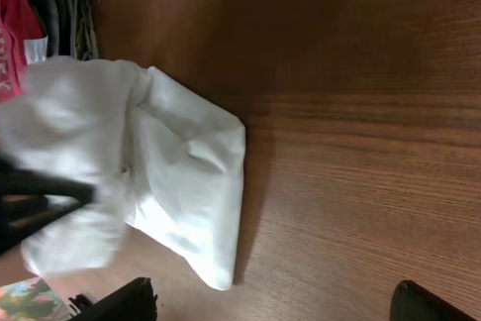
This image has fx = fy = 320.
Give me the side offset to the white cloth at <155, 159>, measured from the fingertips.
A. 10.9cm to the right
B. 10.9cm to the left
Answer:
B.
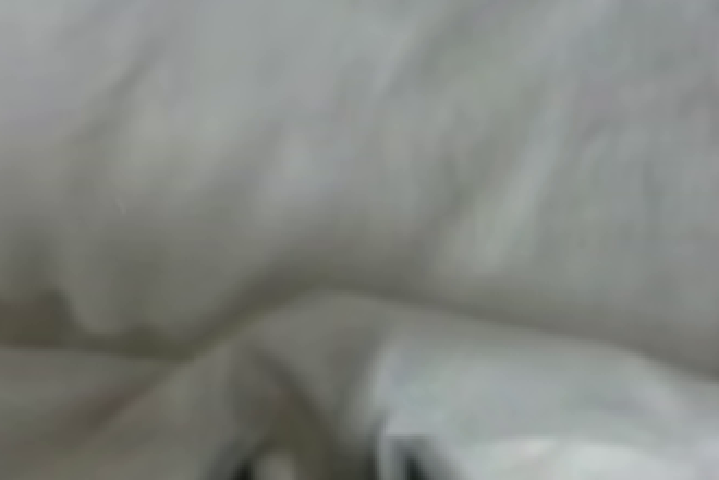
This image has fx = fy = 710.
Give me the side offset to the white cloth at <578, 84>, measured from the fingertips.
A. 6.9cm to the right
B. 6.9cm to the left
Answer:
A.
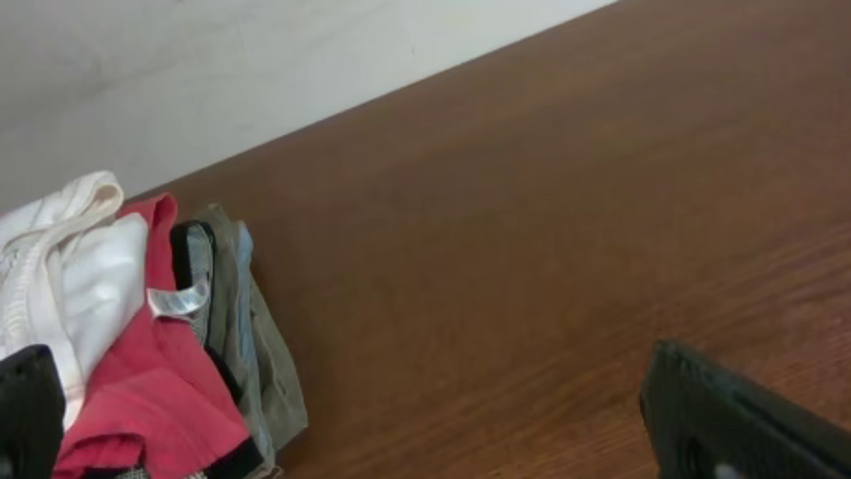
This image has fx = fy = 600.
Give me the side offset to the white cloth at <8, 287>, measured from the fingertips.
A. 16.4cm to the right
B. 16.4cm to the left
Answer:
B.
